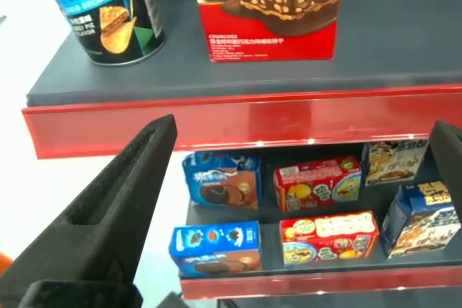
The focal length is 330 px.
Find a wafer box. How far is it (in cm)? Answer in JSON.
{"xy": [269, 3], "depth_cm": 20.9}
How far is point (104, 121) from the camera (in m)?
0.223
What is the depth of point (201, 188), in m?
0.543
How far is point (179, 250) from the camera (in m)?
0.445
